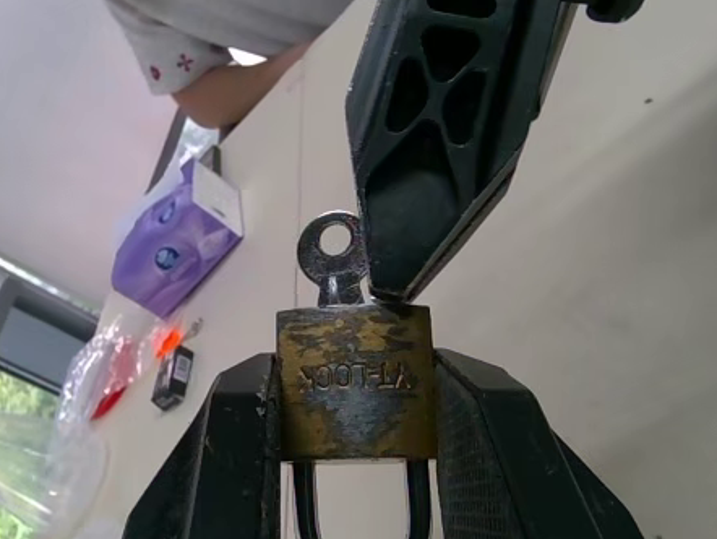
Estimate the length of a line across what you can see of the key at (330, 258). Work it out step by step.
Real size ~ 1.1 cm
Edge pixels: (297, 262), (365, 255)
Size in pixels = sqrt((365 - 297)**2 + (262 - 255)**2) = 68 px
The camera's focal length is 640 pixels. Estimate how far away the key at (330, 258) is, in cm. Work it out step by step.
Depth = focal length * real size / size in pixels = 640 * 1.1 / 68 = 10.4 cm
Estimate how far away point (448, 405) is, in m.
0.087
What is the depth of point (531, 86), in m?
0.090
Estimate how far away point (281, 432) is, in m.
0.094
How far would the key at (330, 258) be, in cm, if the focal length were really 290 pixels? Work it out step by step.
Depth = focal length * real size / size in pixels = 290 * 1.1 / 68 = 4.7 cm
